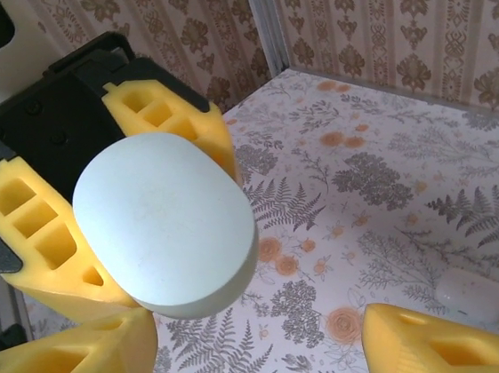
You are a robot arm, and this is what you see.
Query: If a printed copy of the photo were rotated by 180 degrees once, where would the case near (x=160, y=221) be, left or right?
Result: right
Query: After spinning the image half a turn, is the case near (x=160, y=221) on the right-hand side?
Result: yes
